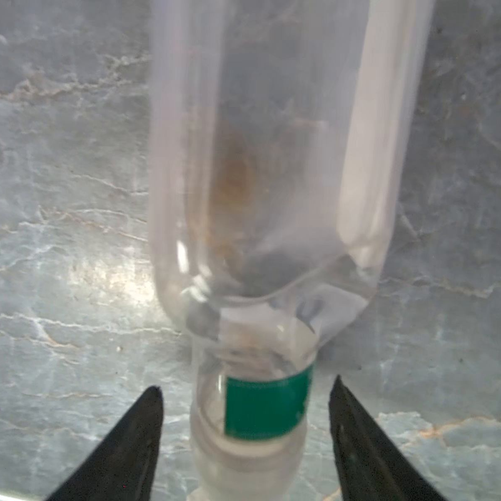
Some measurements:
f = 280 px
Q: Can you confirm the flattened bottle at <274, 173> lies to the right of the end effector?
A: Yes
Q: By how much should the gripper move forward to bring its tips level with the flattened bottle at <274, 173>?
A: 5.0 cm
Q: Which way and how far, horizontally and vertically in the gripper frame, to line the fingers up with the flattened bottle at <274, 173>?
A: 1.3 cm to the right / 5.9 cm up
